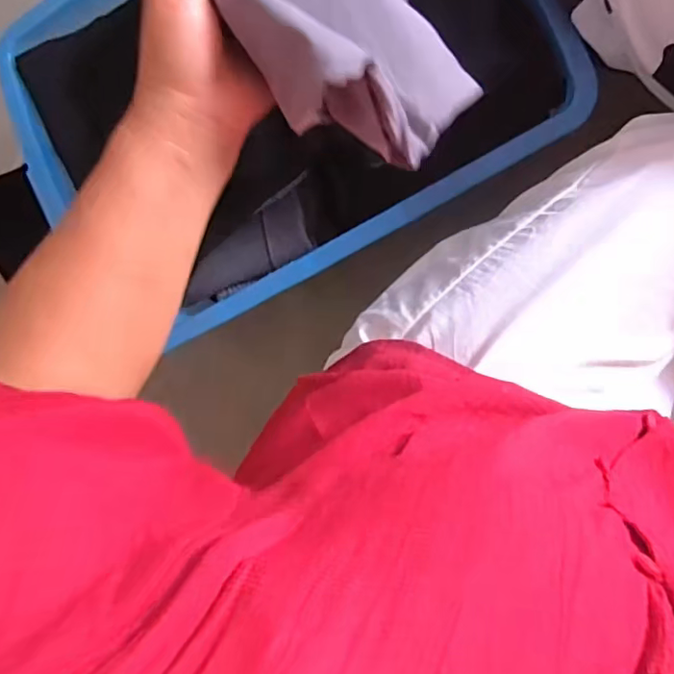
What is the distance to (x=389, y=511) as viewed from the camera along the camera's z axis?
243 millimetres

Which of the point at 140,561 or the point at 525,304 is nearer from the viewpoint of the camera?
the point at 140,561

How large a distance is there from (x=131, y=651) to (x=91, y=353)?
175 mm

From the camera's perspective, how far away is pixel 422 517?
0.24 metres

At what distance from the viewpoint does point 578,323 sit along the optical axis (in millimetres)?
402

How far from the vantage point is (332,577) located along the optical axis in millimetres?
205

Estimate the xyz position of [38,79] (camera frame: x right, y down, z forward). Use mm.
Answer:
(-352, -314, 641)

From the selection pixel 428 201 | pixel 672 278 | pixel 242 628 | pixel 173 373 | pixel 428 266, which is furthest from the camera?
pixel 173 373

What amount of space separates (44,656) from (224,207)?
555 millimetres

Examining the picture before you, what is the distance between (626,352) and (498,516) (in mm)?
238

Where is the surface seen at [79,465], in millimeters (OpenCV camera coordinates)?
(-106, 49, 254)

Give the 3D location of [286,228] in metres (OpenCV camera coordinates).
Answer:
(-0.056, -0.136, 0.645)

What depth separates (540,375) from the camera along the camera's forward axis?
1.352 feet

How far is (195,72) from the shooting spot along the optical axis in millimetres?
267

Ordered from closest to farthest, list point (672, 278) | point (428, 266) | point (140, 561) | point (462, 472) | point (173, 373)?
point (140, 561), point (462, 472), point (672, 278), point (428, 266), point (173, 373)

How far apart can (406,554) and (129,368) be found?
192 mm

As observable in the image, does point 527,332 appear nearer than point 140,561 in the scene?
No

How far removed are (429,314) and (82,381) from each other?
250 mm

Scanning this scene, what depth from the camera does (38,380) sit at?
0.30 meters

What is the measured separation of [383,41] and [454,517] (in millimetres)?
247

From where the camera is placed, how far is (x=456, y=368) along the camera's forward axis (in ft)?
1.33

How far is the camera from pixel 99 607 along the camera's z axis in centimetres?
18.6

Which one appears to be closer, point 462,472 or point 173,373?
point 462,472
